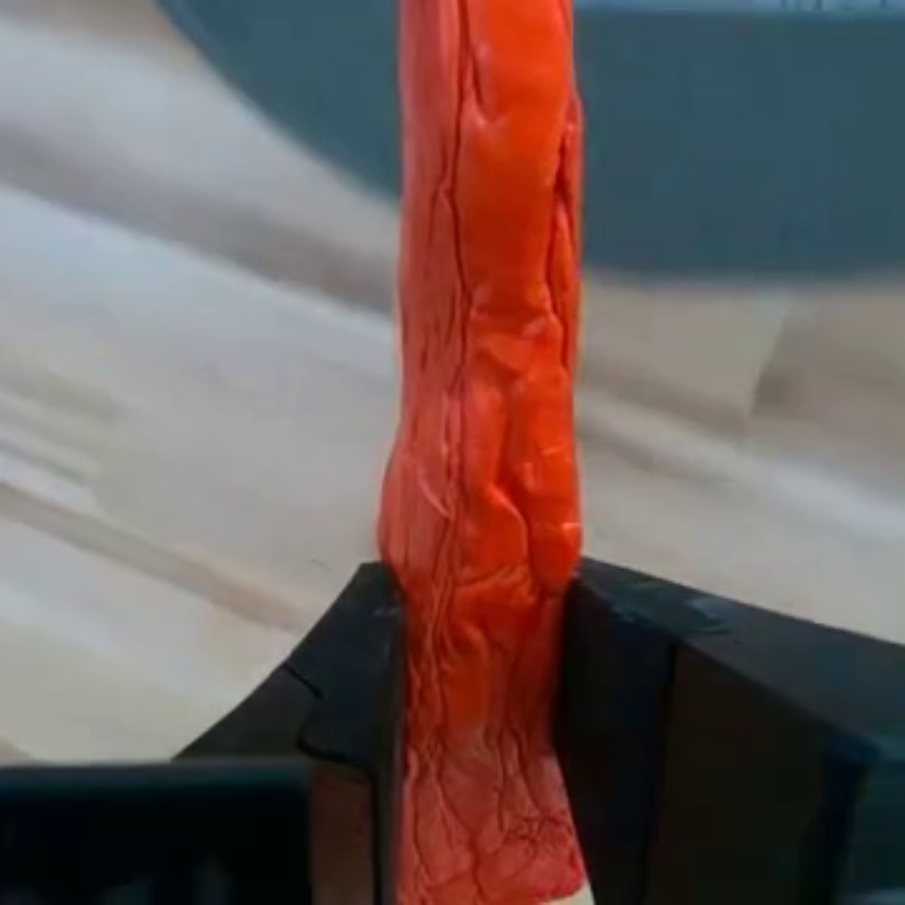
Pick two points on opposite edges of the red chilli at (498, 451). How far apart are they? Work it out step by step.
Physical span ≈ 2.1 cm
Edges: (392, 453), (576, 451)
Span in the image = √((576 - 392)² + (453 - 451)²) = 184 px
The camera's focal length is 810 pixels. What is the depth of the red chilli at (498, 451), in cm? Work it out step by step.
Depth = focal length × physical span / span in the image = 810 × 2.1 / 184 = 9.2 cm
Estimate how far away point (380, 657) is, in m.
0.073
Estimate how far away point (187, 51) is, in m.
0.216
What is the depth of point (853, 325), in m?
0.194
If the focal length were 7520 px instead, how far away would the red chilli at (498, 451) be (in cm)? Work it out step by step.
Depth = focal length × physical span / span in the image = 7520 × 2.1 / 184 = 85.8 cm
